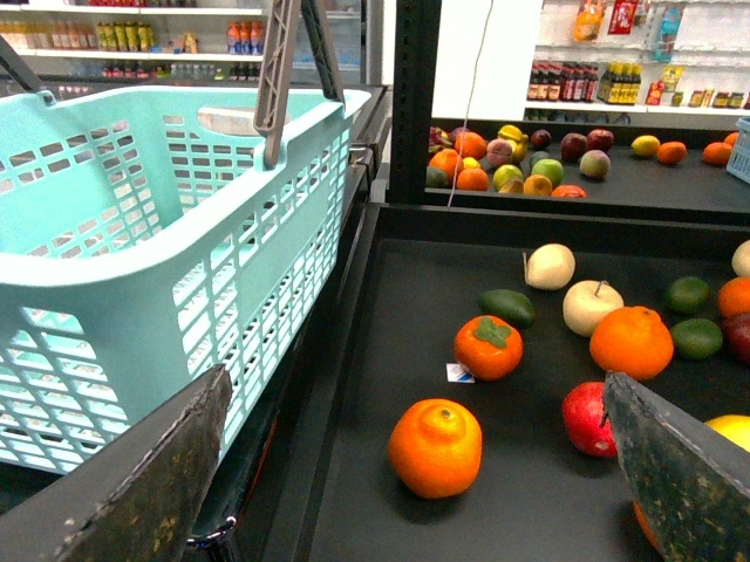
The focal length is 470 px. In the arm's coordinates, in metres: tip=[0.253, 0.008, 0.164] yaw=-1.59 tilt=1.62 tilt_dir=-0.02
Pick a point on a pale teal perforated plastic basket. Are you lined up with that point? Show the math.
Pale teal perforated plastic basket: at (142, 259)
Spot straight below the gripper: below the image
Offset right in the image: about -0.099 m
Offset up in the image: about 0.087 m
Image right, in the arm's axes = (cos(yaw), sin(yaw)) = (cos(-1.59), sin(-1.59)) = (-0.019, -1.000)
Image up, in the arm's axes = (-sin(yaw), cos(yaw)) = (1.000, -0.019)
Move = offset right * image right + offset up * image up = -0.099 * (-0.019, -1.000) + 0.087 * (1.000, -0.019) = (0.089, 0.097) m
Goal = tip + move = (0.253, 0.008) + (0.089, 0.097) = (0.342, 0.105) m
Length of the move = sqrt(0.089^2 + 0.097^2) = 0.132 m
Lined up (within 0.02 m)? 0.132 >= 0.02, so no
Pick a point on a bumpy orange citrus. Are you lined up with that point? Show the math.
Bumpy orange citrus: at (436, 447)
Spot straight below the gripper: below the image
Offset right in the image: about 0.058 m
Offset up in the image: about 0.240 m
Image right, in the arm's axes = (cos(yaw), sin(yaw)) = (cos(-1.59), sin(-1.59)) = (-0.019, -1.000)
Image up, in the arm's axes = (-sin(yaw), cos(yaw)) = (1.000, -0.019)
Move = offset right * image right + offset up * image up = 0.058 * (-0.019, -1.000) + 0.240 * (1.000, -0.019) = (0.239, -0.063) m
Goal = tip + move = (0.253, 0.008) + (0.239, -0.063) = (0.492, -0.055) m
Length of the move = sqrt(0.239^2 + (-0.063)^2) = 0.247 m
Lined up (within 0.02 m)? 0.247 >= 0.02, so no
